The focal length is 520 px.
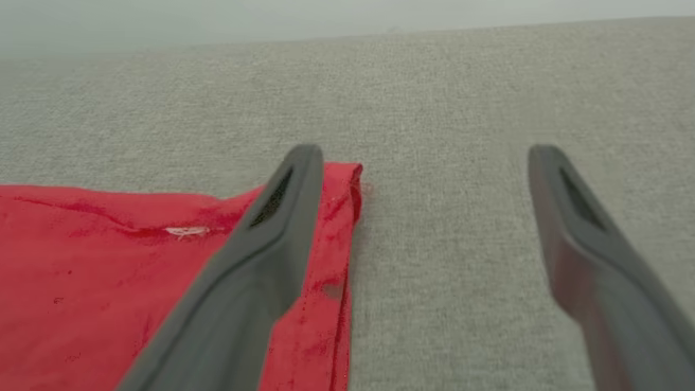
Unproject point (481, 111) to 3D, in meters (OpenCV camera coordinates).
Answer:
(0.074, -0.046, 0.277)

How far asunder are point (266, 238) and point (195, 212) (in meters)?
0.16

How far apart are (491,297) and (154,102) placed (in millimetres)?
237

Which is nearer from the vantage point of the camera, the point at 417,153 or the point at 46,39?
the point at 417,153

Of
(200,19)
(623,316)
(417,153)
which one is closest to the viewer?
(623,316)

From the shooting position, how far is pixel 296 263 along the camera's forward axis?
88 mm

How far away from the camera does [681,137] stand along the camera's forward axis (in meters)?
0.24

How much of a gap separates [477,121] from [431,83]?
5.0 cm

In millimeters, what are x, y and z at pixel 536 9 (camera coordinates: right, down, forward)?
(203, -201, 520)

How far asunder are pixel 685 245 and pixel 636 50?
17.2cm

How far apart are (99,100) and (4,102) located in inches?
2.72

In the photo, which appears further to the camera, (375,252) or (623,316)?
(375,252)

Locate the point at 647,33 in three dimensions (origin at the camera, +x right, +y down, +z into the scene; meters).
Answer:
(0.212, -0.114, 0.331)

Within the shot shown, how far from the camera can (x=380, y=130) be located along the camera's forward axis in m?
0.27

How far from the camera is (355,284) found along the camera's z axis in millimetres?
208

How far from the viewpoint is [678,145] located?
239 millimetres

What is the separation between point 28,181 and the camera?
0.28 m

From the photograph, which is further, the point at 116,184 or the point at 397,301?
the point at 116,184

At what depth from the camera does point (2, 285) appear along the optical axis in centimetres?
23.1

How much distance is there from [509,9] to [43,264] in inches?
18.66

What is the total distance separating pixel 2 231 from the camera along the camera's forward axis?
0.830 feet

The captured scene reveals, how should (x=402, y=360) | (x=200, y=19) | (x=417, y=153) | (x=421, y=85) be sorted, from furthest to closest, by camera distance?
(x=200, y=19), (x=421, y=85), (x=417, y=153), (x=402, y=360)

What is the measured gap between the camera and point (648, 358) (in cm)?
6.4
